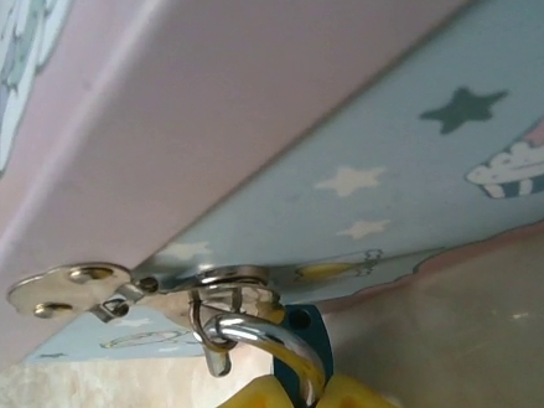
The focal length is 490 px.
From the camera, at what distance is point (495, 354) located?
82 mm

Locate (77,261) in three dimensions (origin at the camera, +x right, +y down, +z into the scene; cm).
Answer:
(-2.7, 0.8, 6.8)

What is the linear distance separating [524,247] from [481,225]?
0.040 feet

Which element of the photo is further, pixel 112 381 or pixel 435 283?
pixel 112 381

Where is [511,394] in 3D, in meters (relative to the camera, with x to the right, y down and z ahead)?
(0.040, 0.032, 0.078)

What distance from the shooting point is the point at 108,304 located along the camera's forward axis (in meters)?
0.08

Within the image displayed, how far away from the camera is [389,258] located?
0.280 feet

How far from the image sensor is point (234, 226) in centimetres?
6.6

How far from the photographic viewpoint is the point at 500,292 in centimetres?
8.3

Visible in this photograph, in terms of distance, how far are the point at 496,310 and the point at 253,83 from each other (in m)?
0.07

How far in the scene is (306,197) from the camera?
6.1 cm

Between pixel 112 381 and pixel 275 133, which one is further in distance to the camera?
pixel 112 381

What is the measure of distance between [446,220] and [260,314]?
0.04 m

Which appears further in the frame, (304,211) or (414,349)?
(414,349)

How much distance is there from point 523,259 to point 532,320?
0.034 ft

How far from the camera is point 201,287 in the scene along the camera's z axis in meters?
0.08

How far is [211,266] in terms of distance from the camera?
7.7 centimetres

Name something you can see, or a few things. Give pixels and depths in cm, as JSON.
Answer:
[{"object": "hasp", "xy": [156, 284], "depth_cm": 8.0}, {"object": "padlock", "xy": [286, 346], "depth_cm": 8.0}]
